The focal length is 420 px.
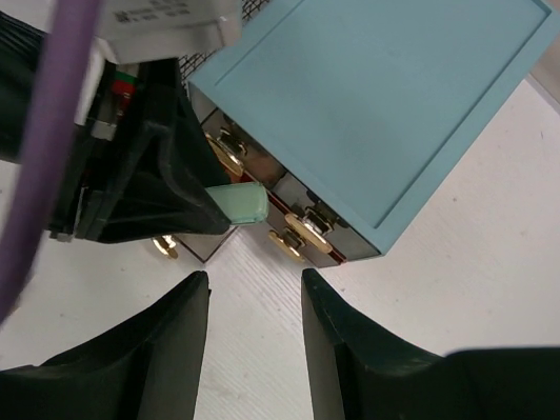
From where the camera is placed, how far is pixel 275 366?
0.374 metres

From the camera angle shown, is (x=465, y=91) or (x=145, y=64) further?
(x=465, y=91)

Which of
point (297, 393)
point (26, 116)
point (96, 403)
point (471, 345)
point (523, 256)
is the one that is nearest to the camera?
point (96, 403)

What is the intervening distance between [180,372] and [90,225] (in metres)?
0.121

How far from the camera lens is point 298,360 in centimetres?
37.8

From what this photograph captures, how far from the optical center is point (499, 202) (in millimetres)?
444

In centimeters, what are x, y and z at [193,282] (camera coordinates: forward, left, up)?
(12.8, 2.7, -2.3)

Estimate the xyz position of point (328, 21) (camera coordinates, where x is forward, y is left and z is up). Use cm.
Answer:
(28.1, -3.2, 12.5)

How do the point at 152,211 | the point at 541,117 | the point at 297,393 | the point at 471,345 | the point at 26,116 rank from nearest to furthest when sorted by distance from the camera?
1. the point at 26,116
2. the point at 152,211
3. the point at 297,393
4. the point at 471,345
5. the point at 541,117

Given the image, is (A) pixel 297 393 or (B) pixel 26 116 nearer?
(B) pixel 26 116

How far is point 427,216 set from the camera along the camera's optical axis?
0.428 m

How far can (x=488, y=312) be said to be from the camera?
41.9 cm

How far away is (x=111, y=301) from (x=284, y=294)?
15.6 cm

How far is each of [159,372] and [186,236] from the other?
0.305 metres

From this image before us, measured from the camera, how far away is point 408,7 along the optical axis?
0.961ft

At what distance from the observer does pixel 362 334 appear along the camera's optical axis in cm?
8.7

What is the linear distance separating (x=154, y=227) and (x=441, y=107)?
0.202 metres

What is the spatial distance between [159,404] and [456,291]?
0.395 meters

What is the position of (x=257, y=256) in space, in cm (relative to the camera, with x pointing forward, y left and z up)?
(39.0, 2.1, -4.4)

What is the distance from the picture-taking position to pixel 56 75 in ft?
0.230

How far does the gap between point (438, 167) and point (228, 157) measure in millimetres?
137

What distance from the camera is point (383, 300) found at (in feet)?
1.322

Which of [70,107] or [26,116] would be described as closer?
[70,107]
